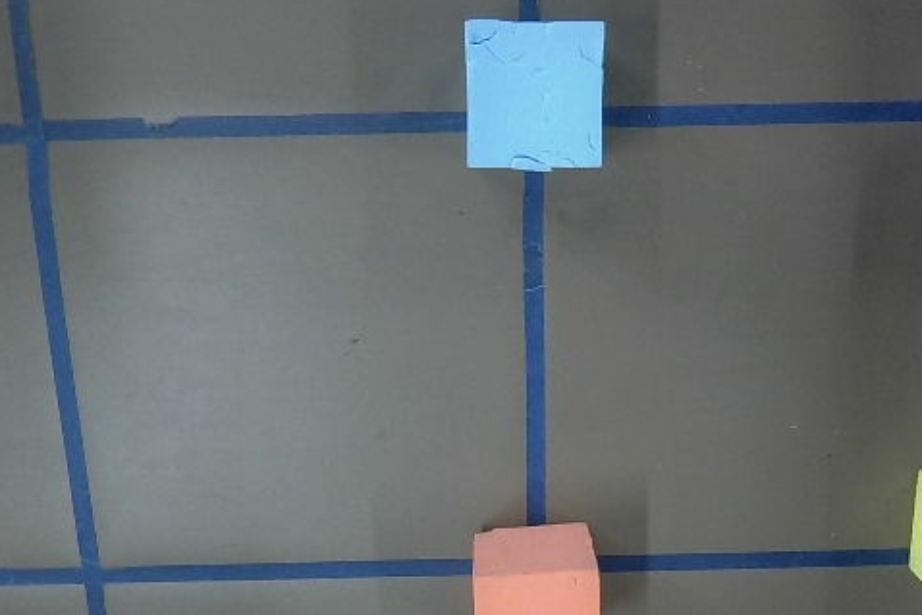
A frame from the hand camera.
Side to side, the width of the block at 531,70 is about 5.6 centimetres.
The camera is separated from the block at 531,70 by 37.9 centimetres.
